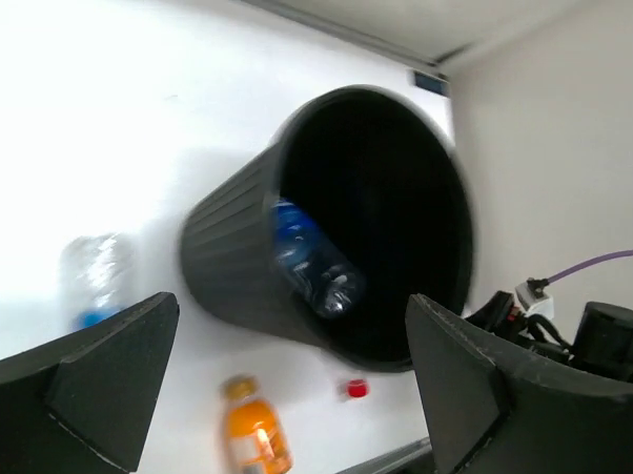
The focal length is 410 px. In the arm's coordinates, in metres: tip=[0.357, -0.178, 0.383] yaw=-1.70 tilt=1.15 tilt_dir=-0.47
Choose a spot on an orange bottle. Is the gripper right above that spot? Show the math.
Orange bottle: pixel (254, 436)
Where the gripper would land: (95, 312)
Error right in the image ≈ 0.169 m
Error up in the image ≈ -0.142 m
Image right, in the arm's axes = (cos(yaw), sin(yaw)) = (cos(-1.70), sin(-1.70)) = (-0.129, -0.992)
Image up, in the arm's axes = (-sin(yaw), cos(yaw)) = (0.992, -0.129)
Move = error right × image right + error up × image up = 0.169 × (-0.129, -0.992) + (-0.142) × (0.992, -0.129) = (-0.163, -0.149) m
Target = tip + move = (0.357, -0.178) + (-0.163, -0.149) = (0.194, -0.327) m
Length of the move = √((-0.163)² + (-0.149)²) = 0.221 m
Lined up (within 0.02 m)? 0.221 ≥ 0.02, so no
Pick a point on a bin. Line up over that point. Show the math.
Bin: pixel (355, 158)
Where the gripper would land: (95, 312)
Error right in the image ≈ 0.210 m
Error up in the image ≈ 0.165 m
Image right, in the arm's axes = (cos(yaw), sin(yaw)) = (cos(-1.70), sin(-1.70)) = (-0.129, -0.992)
Image up, in the arm's axes = (-sin(yaw), cos(yaw)) = (0.992, -0.129)
Move = error right × image right + error up × image up = 0.210 × (-0.129, -0.992) + 0.165 × (0.992, -0.129) = (0.137, -0.230) m
Target = tip + move = (0.357, -0.178) + (0.137, -0.230) = (0.494, -0.408) m
Length of the move = √(0.137² + (-0.230)²) = 0.268 m
Lined up to begin with (within 0.02 m)? 0.268 ≥ 0.02, so no
